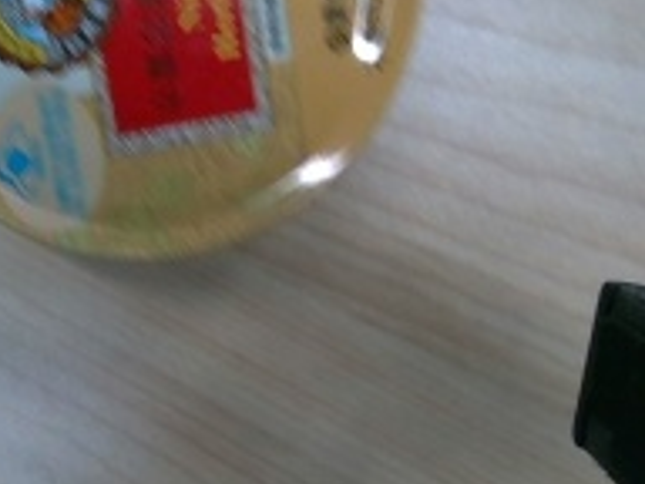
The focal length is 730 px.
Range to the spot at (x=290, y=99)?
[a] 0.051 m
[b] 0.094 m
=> b
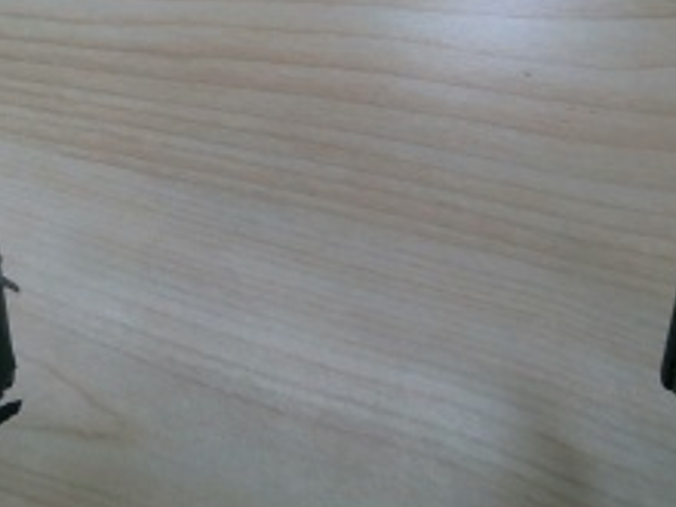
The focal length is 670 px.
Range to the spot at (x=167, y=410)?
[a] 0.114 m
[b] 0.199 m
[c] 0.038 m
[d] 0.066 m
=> a
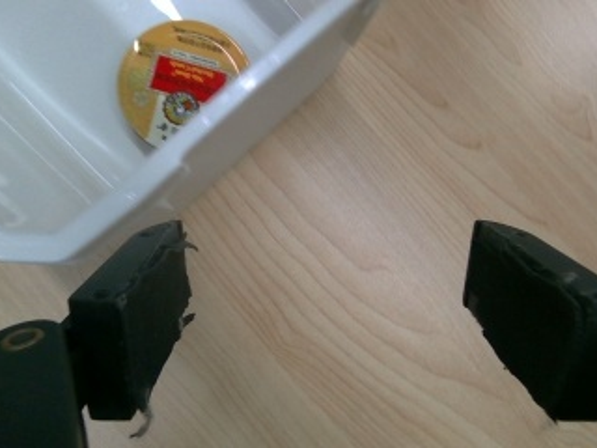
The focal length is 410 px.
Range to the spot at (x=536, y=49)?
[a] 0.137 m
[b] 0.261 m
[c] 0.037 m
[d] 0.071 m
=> b
